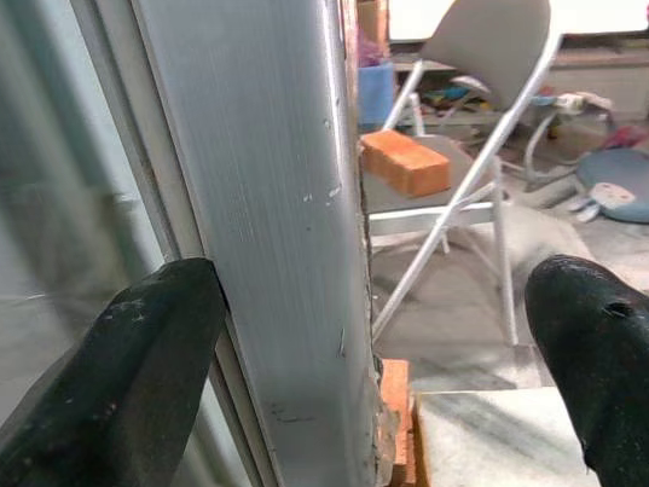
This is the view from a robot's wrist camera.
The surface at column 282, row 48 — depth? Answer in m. Depth: 0.075 metres.
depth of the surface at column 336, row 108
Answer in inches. The camera is 3.3 inches from the surface at column 336, row 108.
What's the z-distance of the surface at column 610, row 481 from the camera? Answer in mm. Estimated at 68 millimetres.
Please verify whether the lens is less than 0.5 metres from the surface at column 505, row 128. no
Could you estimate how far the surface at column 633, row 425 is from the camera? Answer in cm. Looks like 6.3 centimetres.
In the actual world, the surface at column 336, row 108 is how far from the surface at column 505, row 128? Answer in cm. I'd say 82.2 centimetres.
